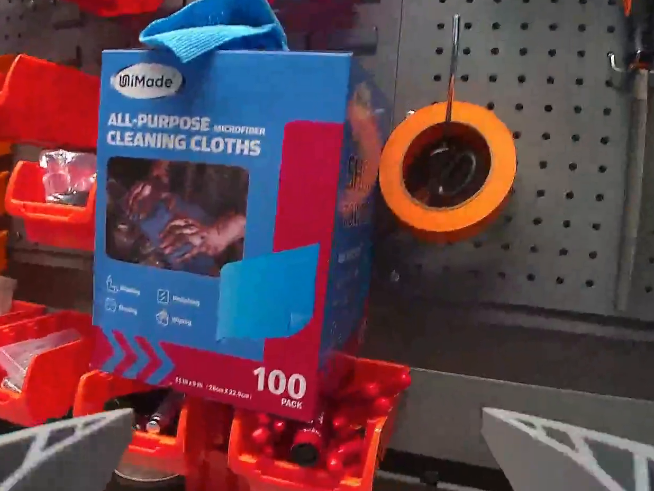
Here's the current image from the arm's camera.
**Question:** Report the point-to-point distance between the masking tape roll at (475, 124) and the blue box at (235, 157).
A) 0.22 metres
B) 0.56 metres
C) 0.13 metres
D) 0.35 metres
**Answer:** A

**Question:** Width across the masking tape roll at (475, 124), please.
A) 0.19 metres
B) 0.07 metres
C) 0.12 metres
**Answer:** C

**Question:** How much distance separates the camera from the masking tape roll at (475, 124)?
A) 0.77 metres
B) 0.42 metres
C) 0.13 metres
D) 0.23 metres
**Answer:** B

